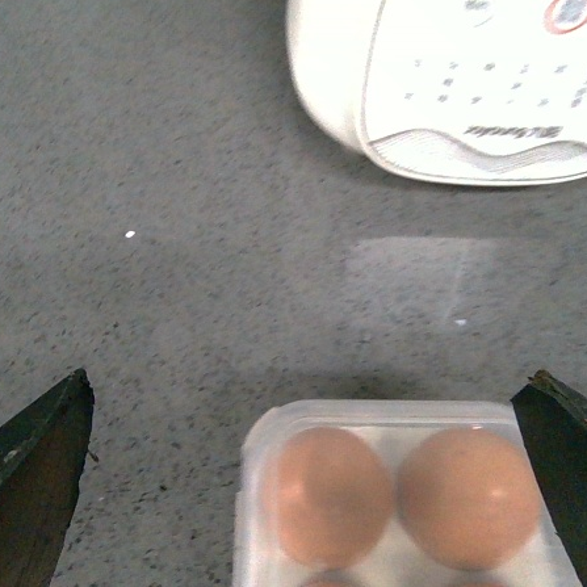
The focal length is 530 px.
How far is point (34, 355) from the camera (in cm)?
23.9
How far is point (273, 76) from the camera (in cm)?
36.6
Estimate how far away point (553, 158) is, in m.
0.262
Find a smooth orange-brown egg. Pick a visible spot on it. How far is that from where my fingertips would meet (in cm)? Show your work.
Where the fingertips would meet: at (301, 390), depth: about 10.2 cm
Smooth orange-brown egg: at (327, 489), depth: about 14.5 cm
Ahead = object depth - fingertip depth = 14.5 - 10.2 = 4.3 cm
Right of the fingertips: about 1.1 cm
Down from the fingertips: about 3.7 cm
Straight-line distance = sqrt(ahead^2 + right^2 + down^2) = sqrt(4.3^2 + 1.1^2 + 3.7^2) = 5.8 cm
